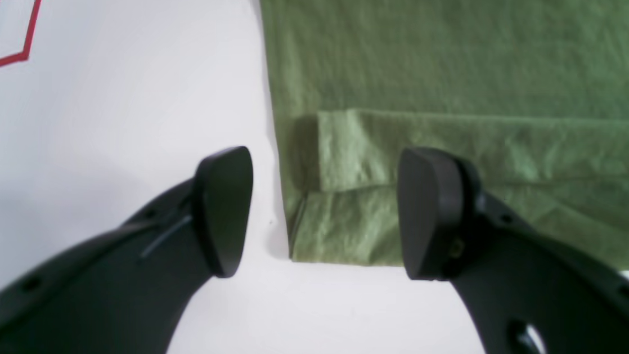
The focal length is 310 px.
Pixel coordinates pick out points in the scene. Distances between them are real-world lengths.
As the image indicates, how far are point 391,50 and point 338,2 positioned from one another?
0.192 ft

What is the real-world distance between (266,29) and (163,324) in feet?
0.762

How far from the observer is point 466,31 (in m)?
0.212

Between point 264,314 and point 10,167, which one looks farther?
point 10,167

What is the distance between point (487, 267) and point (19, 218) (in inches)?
14.31

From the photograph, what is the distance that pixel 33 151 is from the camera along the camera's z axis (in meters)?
0.289

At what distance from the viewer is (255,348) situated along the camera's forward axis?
204 mm

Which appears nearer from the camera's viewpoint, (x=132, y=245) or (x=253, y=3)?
(x=132, y=245)

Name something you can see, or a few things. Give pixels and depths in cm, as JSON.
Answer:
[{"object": "shirt", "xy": [352, 210], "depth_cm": 20.4}]

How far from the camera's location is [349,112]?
213 mm

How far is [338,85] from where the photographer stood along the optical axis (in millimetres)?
225

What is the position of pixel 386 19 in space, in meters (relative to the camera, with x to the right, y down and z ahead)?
(0.053, -0.116, 0.227)

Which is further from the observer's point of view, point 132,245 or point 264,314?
point 264,314

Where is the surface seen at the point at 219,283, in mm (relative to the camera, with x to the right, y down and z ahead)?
(-67, 77, 220)

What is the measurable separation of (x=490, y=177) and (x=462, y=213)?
0.443 feet

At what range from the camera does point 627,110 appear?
17.5 centimetres

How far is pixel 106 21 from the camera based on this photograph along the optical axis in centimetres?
29.9

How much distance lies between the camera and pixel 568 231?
0.559ft
